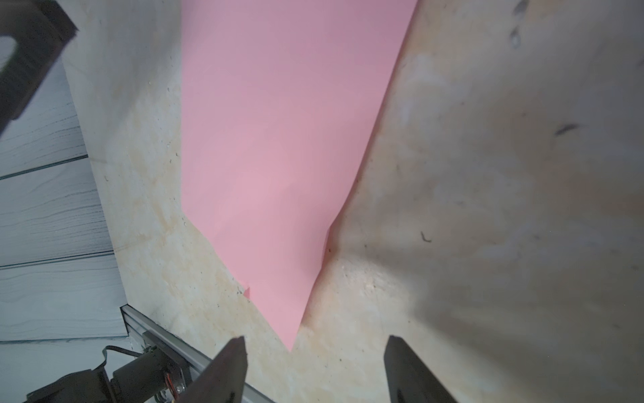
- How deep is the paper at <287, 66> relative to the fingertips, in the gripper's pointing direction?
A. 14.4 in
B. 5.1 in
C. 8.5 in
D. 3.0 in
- D. 3.0 in
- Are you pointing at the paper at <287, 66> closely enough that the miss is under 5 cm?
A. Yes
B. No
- B. No
